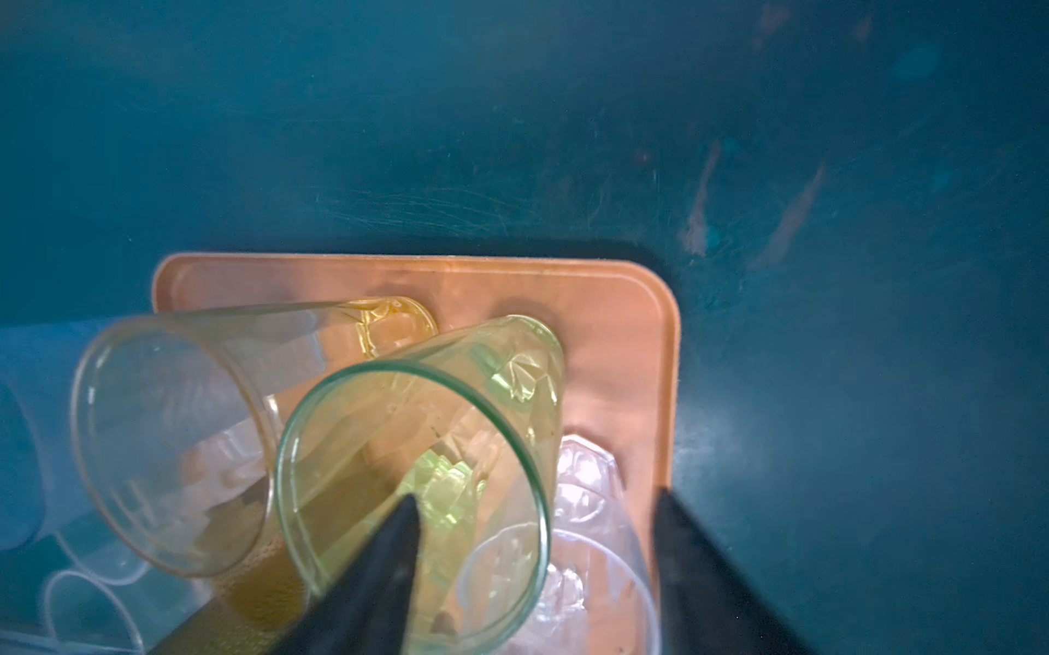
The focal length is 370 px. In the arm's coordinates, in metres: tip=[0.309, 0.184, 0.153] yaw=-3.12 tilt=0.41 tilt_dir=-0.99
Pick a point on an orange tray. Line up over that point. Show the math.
Orange tray: at (606, 305)
Spot straight below the gripper: (573, 358)
Gap right in the image ≈ 0.020 m
Gap up in the image ≈ 0.032 m
Image right, in the arm's axes = (cos(yaw), sin(yaw)) = (cos(-3.12), sin(-3.12)) = (-1.000, -0.022)
Image up, in the arm's axes = (-sin(yaw), cos(yaw)) = (0.022, -1.000)
Move = gap right · image right + gap up · image up = 0.020 · (-1.000, -0.022) + 0.032 · (0.022, -1.000) = (-0.019, -0.032) m
Target = tip + move = (0.309, 0.184) + (-0.019, -0.032) = (0.290, 0.152) m
Length of the move = √((-0.019)² + (-0.032)²) = 0.037 m
Lined up already (within 0.02 m)? 0.037 ≥ 0.02, so no
